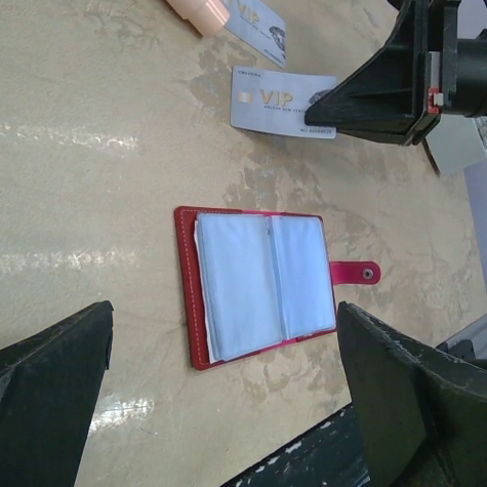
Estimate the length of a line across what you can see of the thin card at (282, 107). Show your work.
Physical size ≈ 5.0 cm
Endpoints: (280, 133), (287, 72)
Apparent size = √((287 − 280)² + (133 − 72)²) = 61 px
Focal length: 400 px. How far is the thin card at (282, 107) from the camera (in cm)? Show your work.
Distance from the camera = focal length × physical size / apparent size = 400 × 5.0 / 61 = 32.8 cm
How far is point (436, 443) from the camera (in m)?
0.074
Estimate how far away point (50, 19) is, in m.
0.216
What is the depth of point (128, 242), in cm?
22.9
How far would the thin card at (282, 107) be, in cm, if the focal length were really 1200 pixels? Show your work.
Distance from the camera = focal length × physical size / apparent size = 1200 × 5.0 / 61 = 98.4 cm
